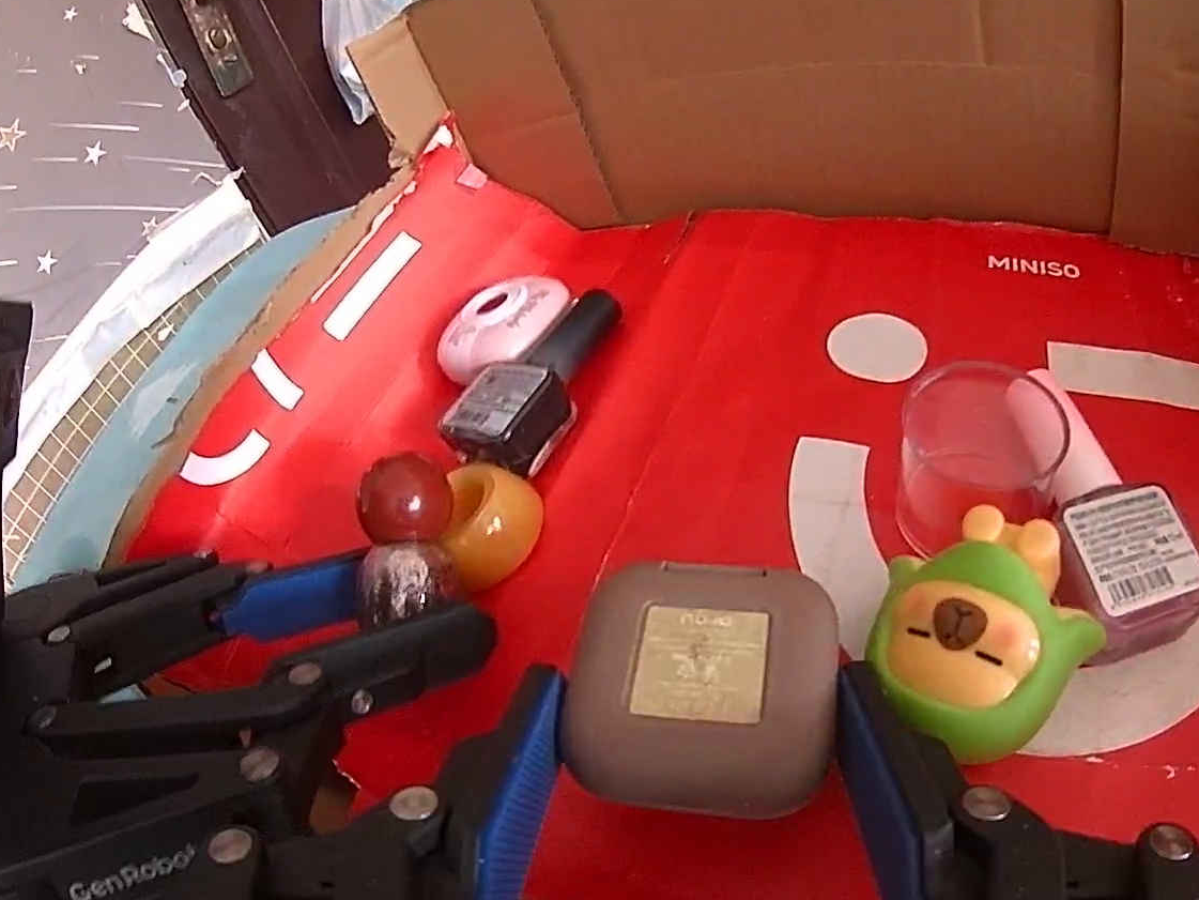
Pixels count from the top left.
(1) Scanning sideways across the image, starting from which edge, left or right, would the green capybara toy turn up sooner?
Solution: right
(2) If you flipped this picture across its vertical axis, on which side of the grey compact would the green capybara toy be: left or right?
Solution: left
